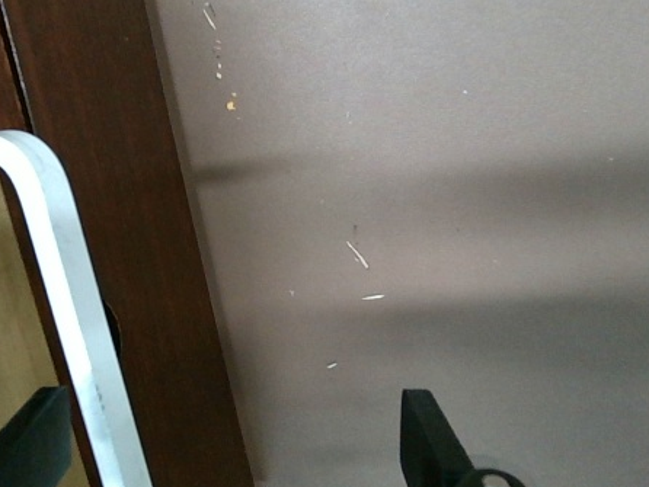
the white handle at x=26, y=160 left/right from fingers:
left by 5.5 cm
